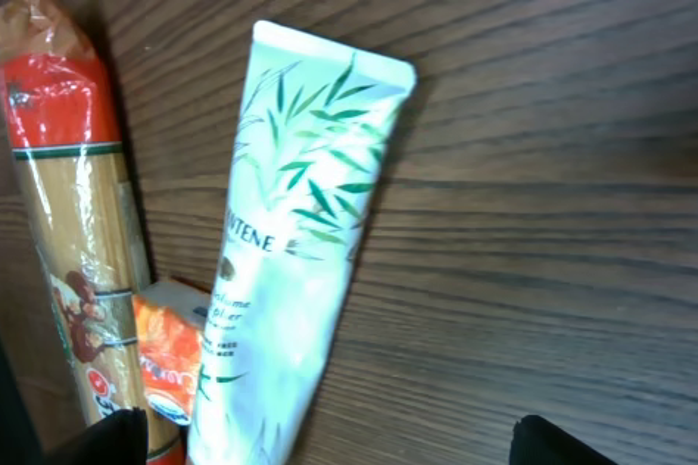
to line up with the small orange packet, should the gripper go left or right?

left

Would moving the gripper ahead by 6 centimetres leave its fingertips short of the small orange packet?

Yep

